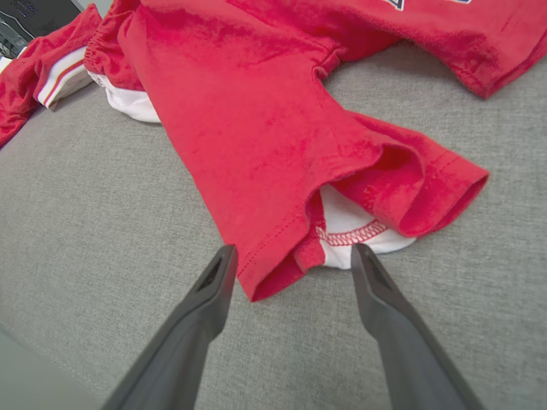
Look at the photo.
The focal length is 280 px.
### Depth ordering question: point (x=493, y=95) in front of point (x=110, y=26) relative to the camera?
Yes.

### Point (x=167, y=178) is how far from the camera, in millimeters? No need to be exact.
190 millimetres.

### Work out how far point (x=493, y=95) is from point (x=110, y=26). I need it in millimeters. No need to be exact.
271 millimetres.

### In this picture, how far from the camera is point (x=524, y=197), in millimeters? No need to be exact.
98 millimetres.

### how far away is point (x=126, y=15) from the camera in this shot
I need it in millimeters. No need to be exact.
234 millimetres.

